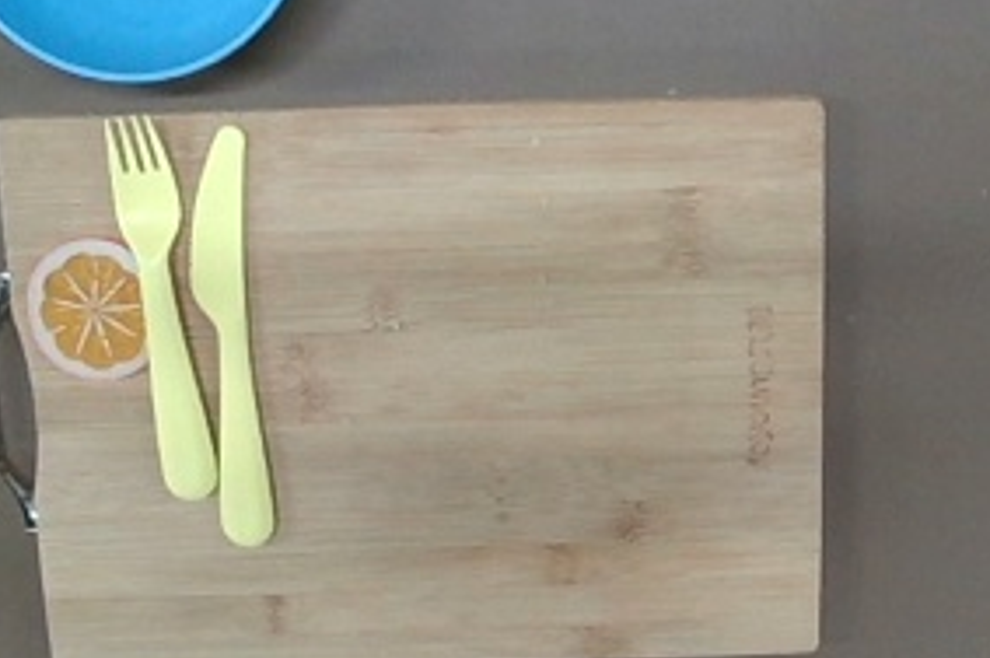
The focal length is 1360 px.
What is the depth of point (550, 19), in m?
0.543
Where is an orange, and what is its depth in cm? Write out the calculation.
Position in the image: (82, 299)
Opposite edges: (74, 244), (94, 379)
Span in the image = sqrt((94 - 74)^2 + (379 - 244)^2) = 136 px
Actual span: about 5.5 cm
Depth = focal length * actual span / span in the image = 1360 * 5.5 / 136 = 55.0 cm
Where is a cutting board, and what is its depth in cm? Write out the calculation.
Position in the image: (540, 316)
Opposite edges: (34, 395), (821, 376)
Span in the image = sqrt((821 - 34)^2 + (395 - 376)^2) = 787 px
Actual span: about 32.3 cm
Depth = focal length * actual span / span in the image = 1360 * 32.3 / 787 = 55.8 cm
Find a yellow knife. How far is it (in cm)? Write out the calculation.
Position in the image: (215, 246)
Opposite edges: (211, 149), (245, 543)
Span in the image = sqrt((245 - 211)^2 + (543 - 149)^2) = 395 px
Actual span: about 16.3 cm
Depth = focal length * actual span / span in the image = 1360 * 16.3 / 395 = 56.1 cm
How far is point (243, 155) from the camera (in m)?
0.536
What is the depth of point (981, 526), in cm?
58.6
